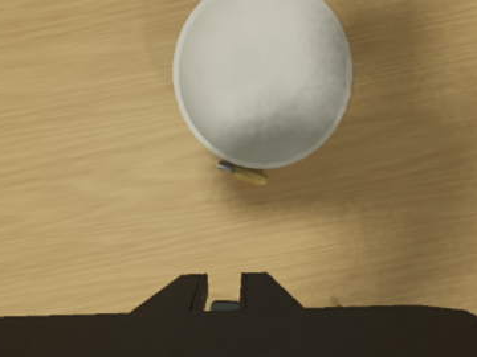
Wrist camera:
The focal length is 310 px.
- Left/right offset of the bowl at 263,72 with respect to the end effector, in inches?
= 0.6 right
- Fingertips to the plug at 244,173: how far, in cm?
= 10.3
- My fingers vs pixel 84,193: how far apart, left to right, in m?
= 0.101 left
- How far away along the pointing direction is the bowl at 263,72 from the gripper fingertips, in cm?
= 10.8
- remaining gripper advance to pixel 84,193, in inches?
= 4.3
